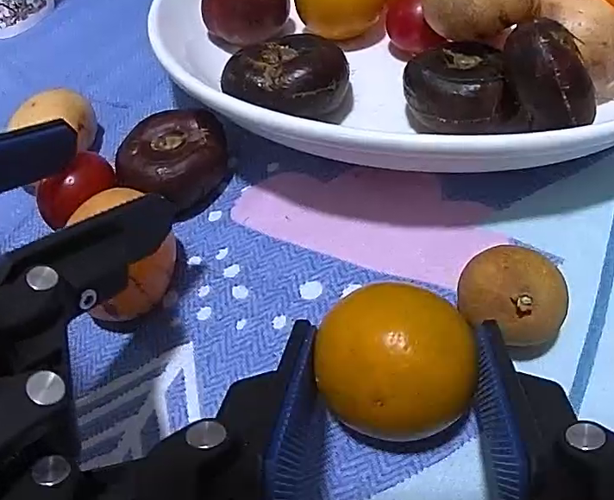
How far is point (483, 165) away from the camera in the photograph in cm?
14.0

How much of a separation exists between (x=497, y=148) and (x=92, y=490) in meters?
0.119

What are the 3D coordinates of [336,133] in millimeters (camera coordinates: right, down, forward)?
(8, -30, 138)

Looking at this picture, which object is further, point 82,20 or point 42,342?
point 82,20

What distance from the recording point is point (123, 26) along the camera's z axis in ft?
0.936

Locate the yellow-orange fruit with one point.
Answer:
(396, 360)

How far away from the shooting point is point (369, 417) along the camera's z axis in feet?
0.347

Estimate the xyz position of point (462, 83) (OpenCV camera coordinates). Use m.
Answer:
(0.047, -0.051, 0.152)

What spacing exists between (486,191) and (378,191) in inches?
1.42

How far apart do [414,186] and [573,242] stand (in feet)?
0.181

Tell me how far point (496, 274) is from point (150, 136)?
125 millimetres

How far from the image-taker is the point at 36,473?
7.2 cm

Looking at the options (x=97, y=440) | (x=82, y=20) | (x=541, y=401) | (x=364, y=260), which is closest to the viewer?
(x=541, y=401)

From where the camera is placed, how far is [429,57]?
0.543ft

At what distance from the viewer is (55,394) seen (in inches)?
3.14

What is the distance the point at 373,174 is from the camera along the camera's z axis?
0.180m

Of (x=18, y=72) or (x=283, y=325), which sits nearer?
(x=283, y=325)

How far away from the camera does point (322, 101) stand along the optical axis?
168 millimetres
